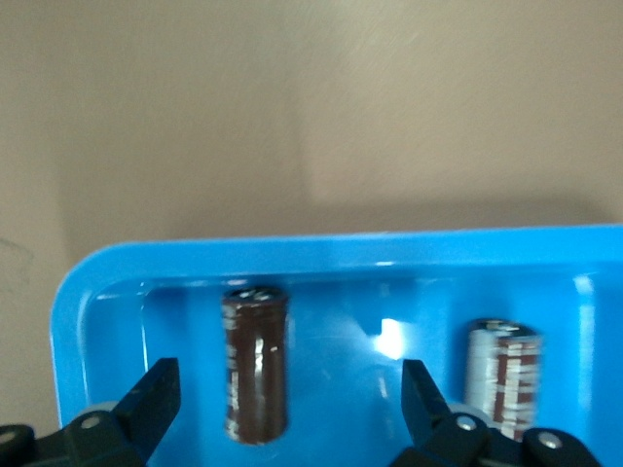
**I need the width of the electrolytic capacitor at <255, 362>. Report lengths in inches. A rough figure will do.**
About 1 in.

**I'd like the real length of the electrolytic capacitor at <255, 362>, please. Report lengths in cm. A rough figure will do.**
About 6 cm.

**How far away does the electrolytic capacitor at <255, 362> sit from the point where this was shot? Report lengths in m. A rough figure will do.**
About 0.15 m.

